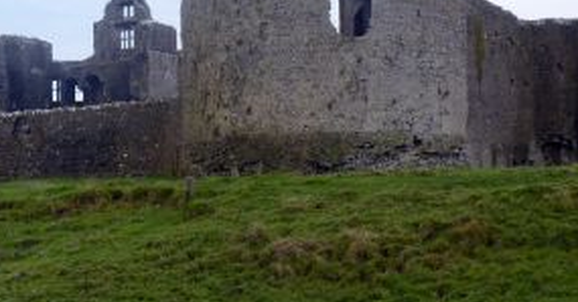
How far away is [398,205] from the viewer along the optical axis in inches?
1034

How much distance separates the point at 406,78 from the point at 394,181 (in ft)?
19.8

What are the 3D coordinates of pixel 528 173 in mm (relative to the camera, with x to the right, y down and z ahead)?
(4609, 427, 27431)

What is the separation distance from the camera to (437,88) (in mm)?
34557

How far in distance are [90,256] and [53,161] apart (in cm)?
1421

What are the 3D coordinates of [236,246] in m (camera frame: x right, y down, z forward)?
(-0.96, 1.73, 25.36)

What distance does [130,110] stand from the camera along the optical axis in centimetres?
3916

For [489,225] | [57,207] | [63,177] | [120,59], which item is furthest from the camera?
[120,59]

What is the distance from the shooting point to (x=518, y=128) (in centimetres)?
4196

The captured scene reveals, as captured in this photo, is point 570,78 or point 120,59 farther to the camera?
point 120,59

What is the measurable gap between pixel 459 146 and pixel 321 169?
381 centimetres

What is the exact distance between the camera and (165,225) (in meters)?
28.1

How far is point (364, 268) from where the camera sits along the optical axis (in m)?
23.4

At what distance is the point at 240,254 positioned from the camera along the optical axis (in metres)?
25.1

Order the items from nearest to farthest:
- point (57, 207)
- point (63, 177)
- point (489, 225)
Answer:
point (489, 225)
point (57, 207)
point (63, 177)

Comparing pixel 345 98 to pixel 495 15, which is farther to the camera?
pixel 495 15

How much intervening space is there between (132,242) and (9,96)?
119 ft

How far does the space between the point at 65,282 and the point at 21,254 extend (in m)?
3.22

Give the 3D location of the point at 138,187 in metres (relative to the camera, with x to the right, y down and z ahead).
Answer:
(-3.35, 0.82, 31.05)

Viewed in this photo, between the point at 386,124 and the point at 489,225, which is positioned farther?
the point at 386,124

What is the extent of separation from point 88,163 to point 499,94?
12.0 meters

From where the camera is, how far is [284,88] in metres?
33.7

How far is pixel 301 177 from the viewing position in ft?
101
